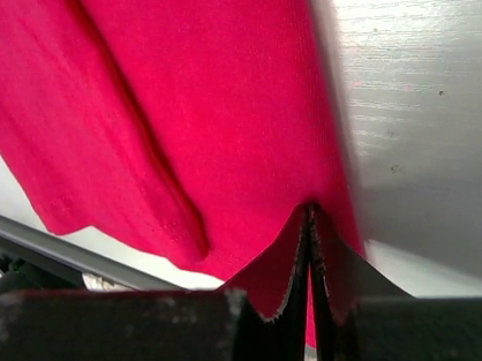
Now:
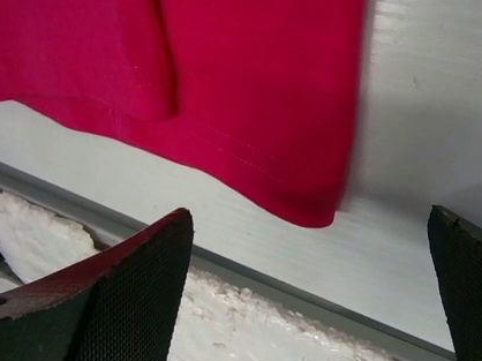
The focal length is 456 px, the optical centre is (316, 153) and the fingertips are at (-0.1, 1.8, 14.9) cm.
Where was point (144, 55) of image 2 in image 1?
[170, 215]
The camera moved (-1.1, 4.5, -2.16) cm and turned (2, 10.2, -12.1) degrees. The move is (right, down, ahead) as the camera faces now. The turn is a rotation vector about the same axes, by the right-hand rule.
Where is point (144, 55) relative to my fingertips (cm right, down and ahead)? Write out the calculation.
Match in image 1: (170, 215)
Lens distortion: small
Corrected for the turn = (170, 215) rotated by (-2, -10.2, 12.1) degrees = (61, 193)
Shift in y = 193 − 55 = 138 px
Pixels from centre = 193 − 153 = 40 px
Depth = (focal length × move down − pixels from centre × move ahead) / shift = (456 × 4.5 − 40 × (-2.16)) / 138 = (2052 − (-86.4)) / 138 = 2138.4 / 138 = 15.5 cm
Right of the camera = (x − centre x) × depth / focal length = (144 − 316) × 15.5 / 456 = -5.8 cm
Down from the camera = (y − centre y) × depth / focal length = (55 − 153) × 15.5 / 456 = -3.3 cm
Offset = (right, down, depth) − fingertips = (-5.8, -3.3, 15.5) − (-0.1, 1.8, 14.9) = (-5.7, -5.1, 0.6) cm
If I closed now, would that point be between the fingertips? no
